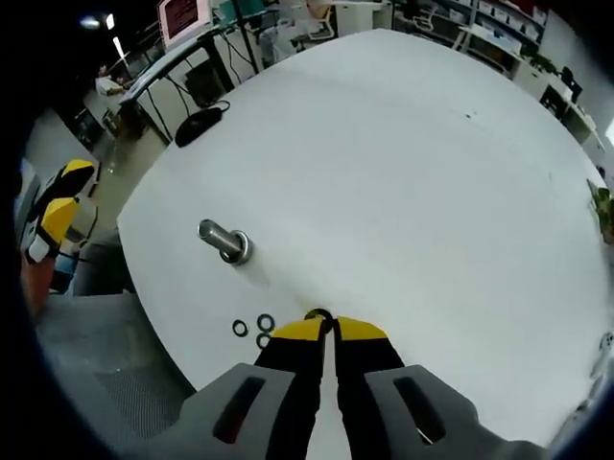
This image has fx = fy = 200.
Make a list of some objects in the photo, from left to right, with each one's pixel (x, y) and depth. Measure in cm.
black computer mouse: [198, 123]; 29.9 cm
metal bolt: [235, 248]; 18.7 cm

